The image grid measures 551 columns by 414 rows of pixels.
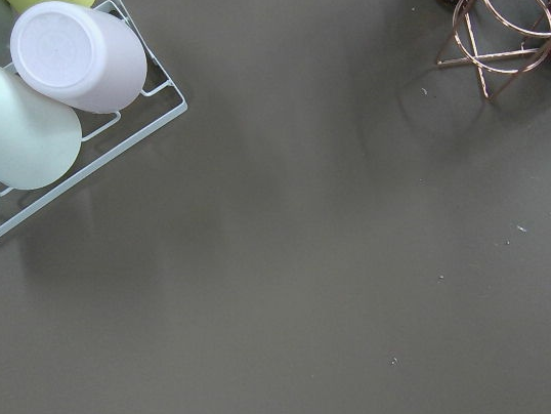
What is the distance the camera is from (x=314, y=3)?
0.469 m

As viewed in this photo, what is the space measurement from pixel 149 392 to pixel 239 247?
0.144 m

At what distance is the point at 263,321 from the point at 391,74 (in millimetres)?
259

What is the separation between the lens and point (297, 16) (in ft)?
1.530

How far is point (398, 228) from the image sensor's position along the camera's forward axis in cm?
42.5

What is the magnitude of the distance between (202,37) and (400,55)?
19.1 cm

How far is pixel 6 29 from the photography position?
381mm

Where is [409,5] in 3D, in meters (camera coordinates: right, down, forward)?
(0.130, -0.196, 0.467)

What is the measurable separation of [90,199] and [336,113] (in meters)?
0.238

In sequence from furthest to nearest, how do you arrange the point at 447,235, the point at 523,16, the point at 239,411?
the point at 523,16 > the point at 447,235 > the point at 239,411

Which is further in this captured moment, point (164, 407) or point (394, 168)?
point (394, 168)

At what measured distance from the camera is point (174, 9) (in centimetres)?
47.0

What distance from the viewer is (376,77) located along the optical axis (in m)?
0.453

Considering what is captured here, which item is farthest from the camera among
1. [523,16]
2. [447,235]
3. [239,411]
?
[523,16]

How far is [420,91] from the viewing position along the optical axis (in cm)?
45.0

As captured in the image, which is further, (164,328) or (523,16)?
(523,16)

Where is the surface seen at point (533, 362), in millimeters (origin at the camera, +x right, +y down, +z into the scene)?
(222, 134, 400)

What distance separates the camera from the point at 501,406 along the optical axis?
1.292 ft

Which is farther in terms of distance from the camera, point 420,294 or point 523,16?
point 523,16

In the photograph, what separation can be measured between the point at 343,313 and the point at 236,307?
0.094m

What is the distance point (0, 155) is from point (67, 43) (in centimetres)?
8.4

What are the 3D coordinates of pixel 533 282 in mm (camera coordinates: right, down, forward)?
(228, 67, 413)

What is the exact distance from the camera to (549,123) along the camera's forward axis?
0.442 metres
